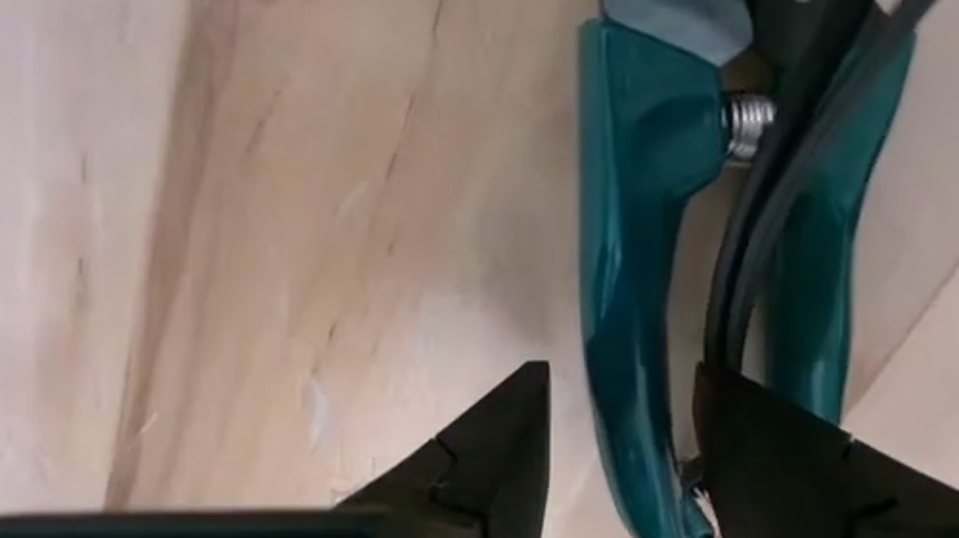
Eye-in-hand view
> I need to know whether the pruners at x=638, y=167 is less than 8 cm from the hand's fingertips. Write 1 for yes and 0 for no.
1
